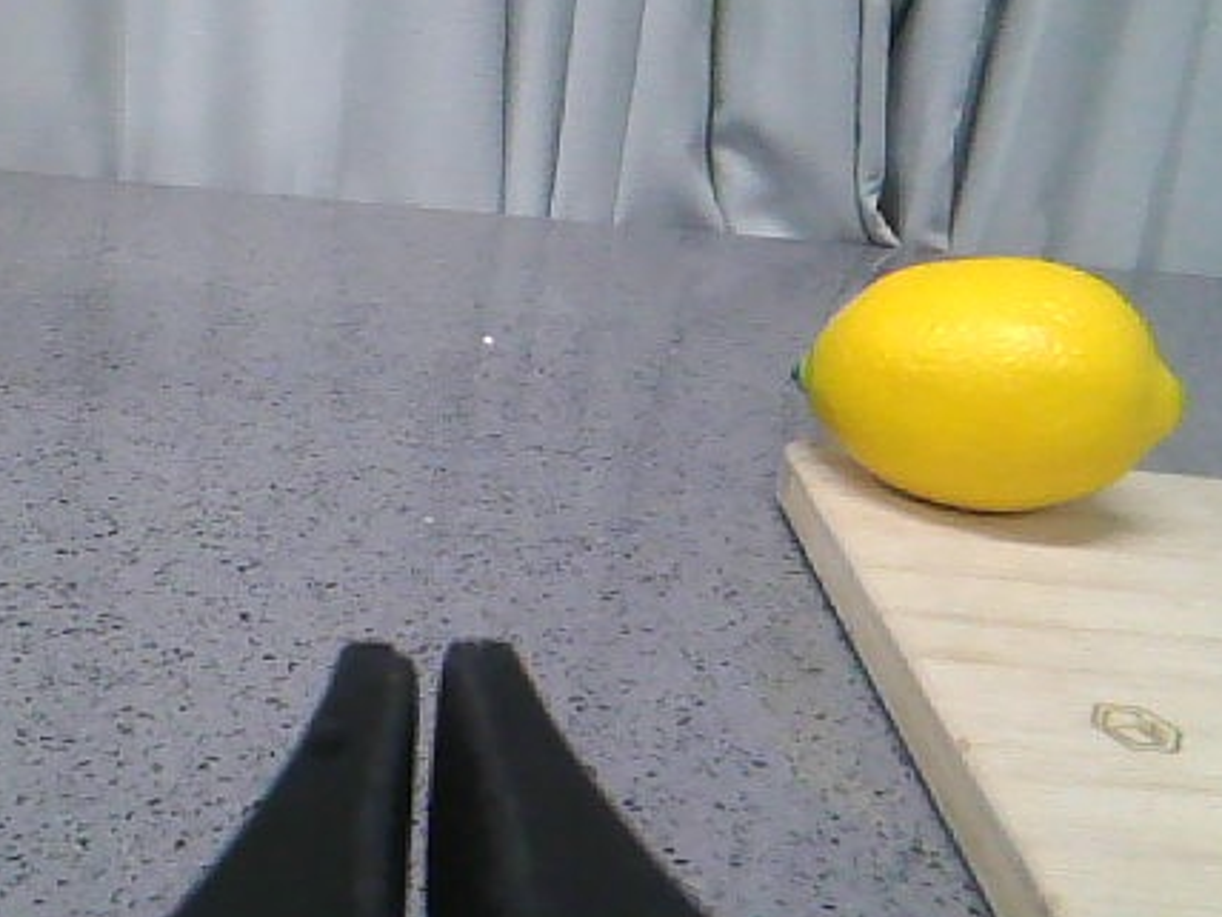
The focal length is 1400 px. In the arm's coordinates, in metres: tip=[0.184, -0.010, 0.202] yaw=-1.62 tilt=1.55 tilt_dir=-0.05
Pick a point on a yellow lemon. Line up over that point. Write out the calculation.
Yellow lemon: at (992, 381)
Spot straight below the gripper: below the picture
Offset right in the picture ≈ 0.143 m
Offset up in the picture ≈ 0.215 m
Picture right, in the arm's axes = (cos(yaw), sin(yaw)) = (cos(-1.62), sin(-1.62)) = (-0.049, -0.999)
Picture up, in the arm's axes = (-sin(yaw), cos(yaw)) = (0.999, -0.049)
Move = offset right × picture right + offset up × picture up = 0.143 × (-0.049, -0.999) + 0.215 × (0.999, -0.049) = (0.208, -0.153) m
Goal = tip + move = (0.184, -0.010) + (0.208, -0.153) = (0.392, -0.163) m
Length of the move = √(0.208² + (-0.153)²) = 0.258 m
Lined up already (within 0.02 m)? 0.258 ≥ 0.02, so no
